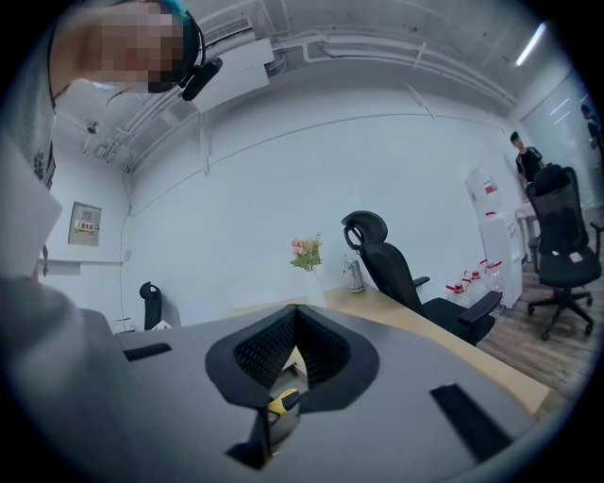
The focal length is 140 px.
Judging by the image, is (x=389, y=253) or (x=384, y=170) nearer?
(x=389, y=253)

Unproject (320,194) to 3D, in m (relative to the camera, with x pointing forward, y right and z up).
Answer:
(1.049, 0.154, 0.314)

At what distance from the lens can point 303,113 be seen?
117.5 cm

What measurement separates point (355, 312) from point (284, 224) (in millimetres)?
756

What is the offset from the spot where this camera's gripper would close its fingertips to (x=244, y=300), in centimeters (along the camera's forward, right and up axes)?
(92.7, -43.1, -45.8)

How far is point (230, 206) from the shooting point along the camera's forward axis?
3.741 ft

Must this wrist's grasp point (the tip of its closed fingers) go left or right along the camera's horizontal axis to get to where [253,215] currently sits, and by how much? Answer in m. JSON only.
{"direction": "left", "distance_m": 0.366}

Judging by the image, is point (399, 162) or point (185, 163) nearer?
point (399, 162)

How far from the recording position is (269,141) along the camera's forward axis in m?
1.17

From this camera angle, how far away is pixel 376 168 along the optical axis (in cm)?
101.6

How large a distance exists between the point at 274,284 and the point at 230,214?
2.232 ft

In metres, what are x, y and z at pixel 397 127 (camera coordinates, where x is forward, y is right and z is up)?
(1.034, 0.964, 1.070)

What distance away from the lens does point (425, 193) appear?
3.065 ft

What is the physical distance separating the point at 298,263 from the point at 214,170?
4.273 ft

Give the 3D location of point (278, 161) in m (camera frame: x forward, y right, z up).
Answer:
(1.129, -0.181, 0.637)

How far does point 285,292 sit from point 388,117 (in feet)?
6.29

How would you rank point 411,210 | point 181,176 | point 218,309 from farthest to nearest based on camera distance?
point 181,176, point 218,309, point 411,210

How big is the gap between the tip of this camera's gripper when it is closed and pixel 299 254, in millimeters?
473

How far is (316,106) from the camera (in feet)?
3.84

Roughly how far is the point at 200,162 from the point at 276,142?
2.857ft

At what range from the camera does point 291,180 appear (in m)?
1.09

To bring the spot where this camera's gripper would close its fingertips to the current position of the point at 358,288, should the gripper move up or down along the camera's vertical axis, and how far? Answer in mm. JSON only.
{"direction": "down", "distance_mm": 236}

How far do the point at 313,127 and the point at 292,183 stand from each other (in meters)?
0.62

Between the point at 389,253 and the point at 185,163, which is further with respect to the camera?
the point at 185,163

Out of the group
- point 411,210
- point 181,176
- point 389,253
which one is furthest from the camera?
point 181,176

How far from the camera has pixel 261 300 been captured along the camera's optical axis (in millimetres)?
1014

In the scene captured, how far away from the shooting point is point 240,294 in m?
1.04
